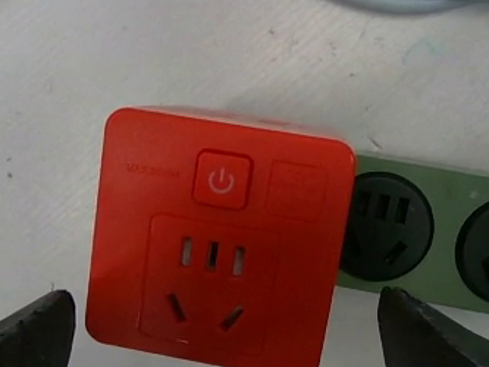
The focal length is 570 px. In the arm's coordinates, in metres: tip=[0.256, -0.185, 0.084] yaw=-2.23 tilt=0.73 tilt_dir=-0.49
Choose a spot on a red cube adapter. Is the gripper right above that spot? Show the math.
Red cube adapter: at (222, 209)
Spot straight below the gripper: (227, 294)
Error right in the image ≈ 0.001 m
Error up in the image ≈ 0.023 m
Image right, in the arm's axes = (cos(yaw), sin(yaw)) = (cos(-2.23), sin(-2.23)) = (-0.612, -0.790)
Image up, in the arm's axes = (-sin(yaw), cos(yaw)) = (0.790, -0.612)
Move = error right × image right + error up × image up = 0.001 × (-0.612, -0.790) + 0.023 × (0.790, -0.612) = (0.018, -0.015) m
Goal = tip + move = (0.256, -0.185) + (0.018, -0.015) = (0.274, -0.200) m
Length of the move = √(0.018² + (-0.015)²) = 0.023 m
Lined up (within 0.02 m)? 0.023 ≥ 0.02, so no
